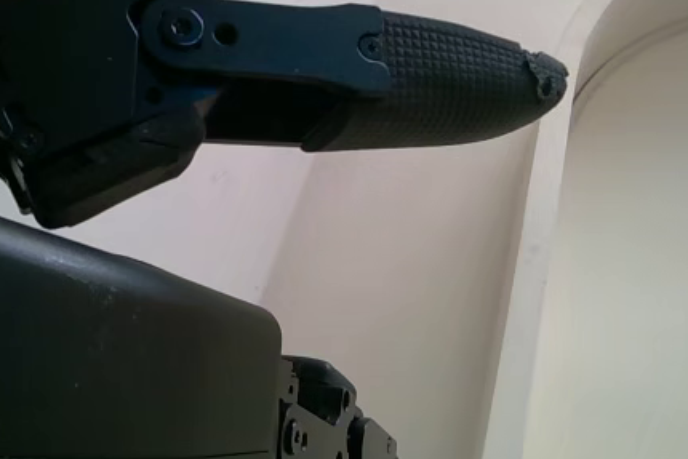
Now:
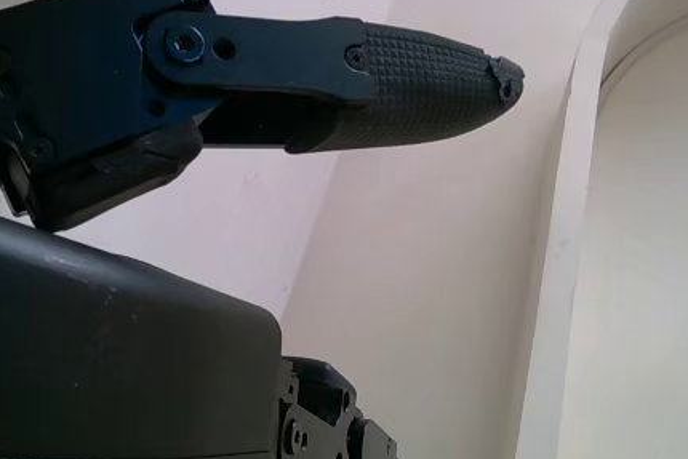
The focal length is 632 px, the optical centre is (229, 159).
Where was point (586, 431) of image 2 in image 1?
[555, 438]
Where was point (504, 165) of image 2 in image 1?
[480, 172]
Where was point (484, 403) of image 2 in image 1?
[453, 410]
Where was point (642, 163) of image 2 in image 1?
[615, 173]
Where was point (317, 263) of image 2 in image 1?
[291, 266]
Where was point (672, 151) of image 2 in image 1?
[645, 161]
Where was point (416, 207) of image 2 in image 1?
[392, 212]
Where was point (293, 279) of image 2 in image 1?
[266, 281]
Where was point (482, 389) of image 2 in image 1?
[452, 395]
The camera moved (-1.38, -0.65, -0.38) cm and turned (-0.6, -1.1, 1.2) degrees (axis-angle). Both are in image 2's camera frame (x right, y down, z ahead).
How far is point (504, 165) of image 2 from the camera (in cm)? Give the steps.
Match in image 1: (480, 172)
Lens distortion: small
Without the rotation = (480, 172) rotated by (0.6, 1.1, -1.2) degrees = (494, 160)
Disparity in x = 494 - 504 = -10 px
Pixels from centre = 494 - 229 = 265 px
Depth = (focal length * move right - pixels from centre * move ahead) / disparity = (632 * (-1.38) - 265 * (-0.38)) / (-10) = (-872.16 - (-100.7)) / (-10) = -771.46 / (-10) = 77.1 cm
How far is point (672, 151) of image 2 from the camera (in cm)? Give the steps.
Match in image 1: (645, 161)
Lens distortion: small
Without the rotation = (645, 161) rotated by (0.6, 1.1, -1.2) degrees = (663, 145)
Disparity in x = 663 - 672 = -9 px, too small to triangulate
Estimated depth ~ 73.9 cm
